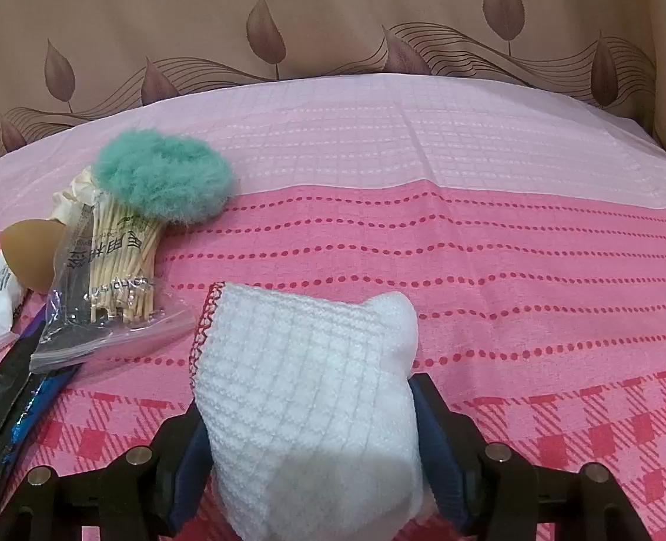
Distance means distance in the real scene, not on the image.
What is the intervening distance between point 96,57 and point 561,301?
503mm

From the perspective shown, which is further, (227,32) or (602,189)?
(227,32)

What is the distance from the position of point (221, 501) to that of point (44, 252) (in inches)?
6.24

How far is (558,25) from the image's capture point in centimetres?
28.1

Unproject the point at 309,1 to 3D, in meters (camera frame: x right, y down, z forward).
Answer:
(-0.019, -0.268, 0.286)

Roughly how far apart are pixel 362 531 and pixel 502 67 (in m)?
0.437

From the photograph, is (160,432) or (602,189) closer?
(160,432)

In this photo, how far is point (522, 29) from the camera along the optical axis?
0.973 feet

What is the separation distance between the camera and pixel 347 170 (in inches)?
8.89

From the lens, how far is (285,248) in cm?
17.9

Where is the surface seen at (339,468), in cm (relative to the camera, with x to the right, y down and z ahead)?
(0.2, 4.8, 7.8)

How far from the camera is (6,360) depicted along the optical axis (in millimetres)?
113

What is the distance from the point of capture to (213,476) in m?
0.088

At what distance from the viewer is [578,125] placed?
0.284 metres

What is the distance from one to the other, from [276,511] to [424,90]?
0.357m

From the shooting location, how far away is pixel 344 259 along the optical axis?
0.171 meters

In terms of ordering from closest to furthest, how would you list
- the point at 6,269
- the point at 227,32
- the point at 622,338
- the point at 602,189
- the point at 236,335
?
1. the point at 236,335
2. the point at 622,338
3. the point at 6,269
4. the point at 602,189
5. the point at 227,32
